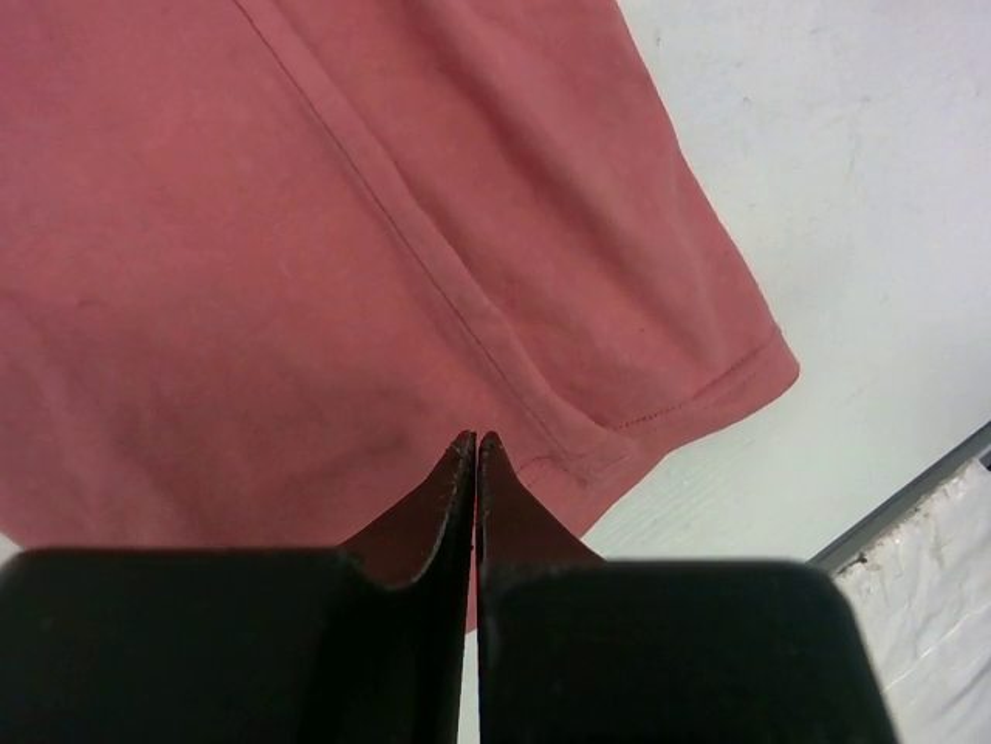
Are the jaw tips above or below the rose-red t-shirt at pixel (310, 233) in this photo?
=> below
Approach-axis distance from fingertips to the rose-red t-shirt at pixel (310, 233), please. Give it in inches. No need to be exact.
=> 2
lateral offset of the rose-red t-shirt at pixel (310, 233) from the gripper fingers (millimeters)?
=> left 44
